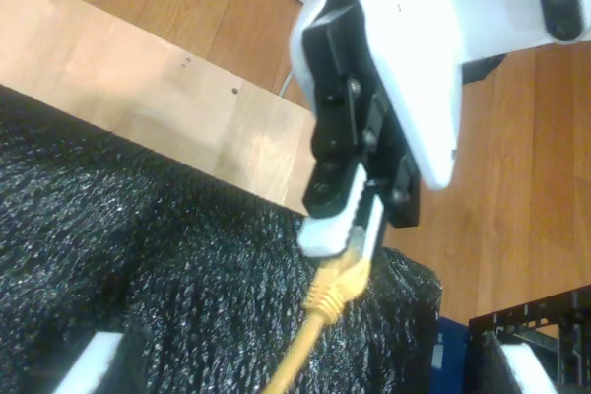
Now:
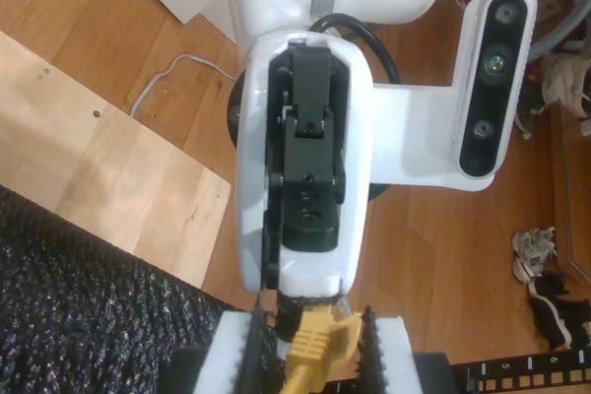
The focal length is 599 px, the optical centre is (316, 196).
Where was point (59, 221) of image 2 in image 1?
[212, 179]
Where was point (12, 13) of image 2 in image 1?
[163, 30]
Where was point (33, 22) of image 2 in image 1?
[182, 35]
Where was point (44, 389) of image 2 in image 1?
[218, 320]
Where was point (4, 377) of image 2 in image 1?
[183, 311]
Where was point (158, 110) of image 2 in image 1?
[301, 96]
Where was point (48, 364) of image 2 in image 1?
[218, 299]
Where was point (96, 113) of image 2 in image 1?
[234, 90]
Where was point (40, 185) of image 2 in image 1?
[196, 157]
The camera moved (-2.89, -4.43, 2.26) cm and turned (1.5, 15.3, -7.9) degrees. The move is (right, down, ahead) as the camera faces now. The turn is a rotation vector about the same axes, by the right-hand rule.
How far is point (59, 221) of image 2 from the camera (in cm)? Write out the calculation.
In image 1: (212, 179)
Lens distortion: small
With the camera's turn undone = (212, 179) rotated by (-1.5, -15.3, 7.9) degrees = (38, 167)
Parallax in y = 167 - 221 = -54 px
Pixels from centre = 167 - 196 = -29 px
Depth = (focal length * move down - pixels from centre * move ahead) / parallax = (599 * (-4.43) - (-29) * 2.26) / (-54) = (-2653.57 - (-65.54)) / (-54) = -2588.03 / (-54) = 47.9 cm
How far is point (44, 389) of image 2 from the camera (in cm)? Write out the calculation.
In image 1: (218, 320)
Lens distortion: small
With the camera's turn undone = (218, 320) rotated by (-1.5, -15.3, 7.9) degrees = (22, 321)
Parallax in y = 321 - 389 = -68 px
Pixels from centre = 321 - 196 = 125 px
Depth = (focal length * move down - pixels from centre * move ahead) / parallax = (599 * (-4.43) - 125 * 2.26) / (-68) = (-2653.57 - 282.5) / (-68) = -2936.07 / (-68) = 43.2 cm
